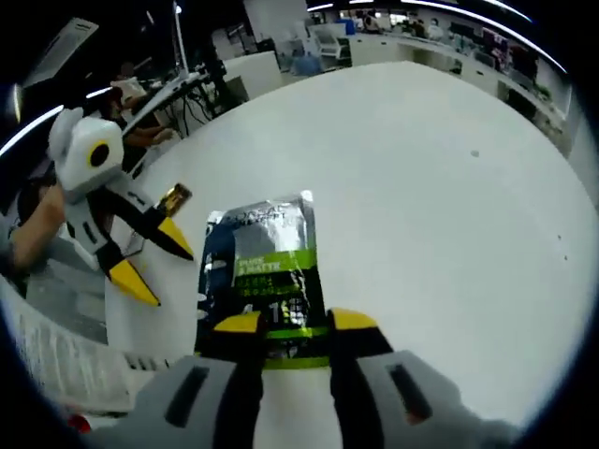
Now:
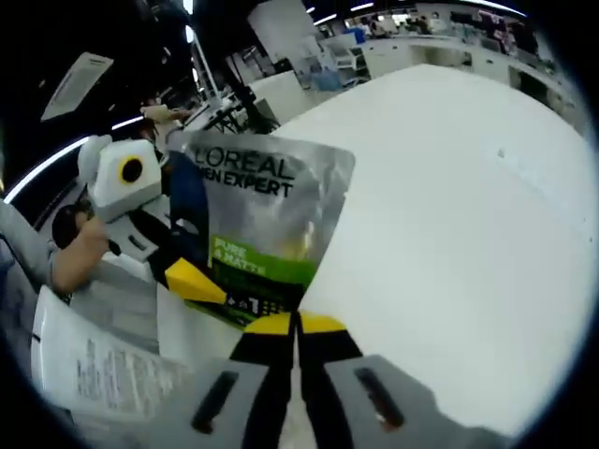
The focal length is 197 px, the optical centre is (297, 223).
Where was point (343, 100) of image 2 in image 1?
[315, 83]
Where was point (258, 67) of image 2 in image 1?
[241, 45]
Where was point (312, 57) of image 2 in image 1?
[297, 41]
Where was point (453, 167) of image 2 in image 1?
[422, 162]
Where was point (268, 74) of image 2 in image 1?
[249, 52]
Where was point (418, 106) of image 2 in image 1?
[394, 97]
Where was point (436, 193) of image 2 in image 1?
[399, 186]
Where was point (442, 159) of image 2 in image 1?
[411, 152]
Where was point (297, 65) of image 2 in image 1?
[280, 46]
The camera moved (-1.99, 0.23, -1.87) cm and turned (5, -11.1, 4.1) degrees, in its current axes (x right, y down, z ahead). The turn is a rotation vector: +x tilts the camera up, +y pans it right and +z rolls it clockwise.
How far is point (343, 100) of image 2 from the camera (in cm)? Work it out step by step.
Same point in image 1: (315, 83)
Lens distortion: too large to triangulate
Depth ≈ 45.4 cm
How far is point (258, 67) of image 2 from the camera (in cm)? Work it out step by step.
Same point in image 1: (241, 45)
Lens distortion: too large to triangulate
Depth ≈ 327.6 cm
